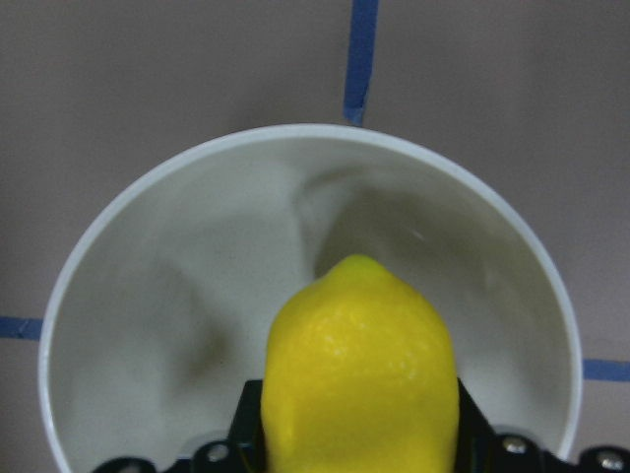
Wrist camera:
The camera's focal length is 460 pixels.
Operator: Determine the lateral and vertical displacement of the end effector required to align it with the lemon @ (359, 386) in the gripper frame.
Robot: 0 millimetres to the right; 20 millimetres up
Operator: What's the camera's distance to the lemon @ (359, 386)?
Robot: about 125 millimetres
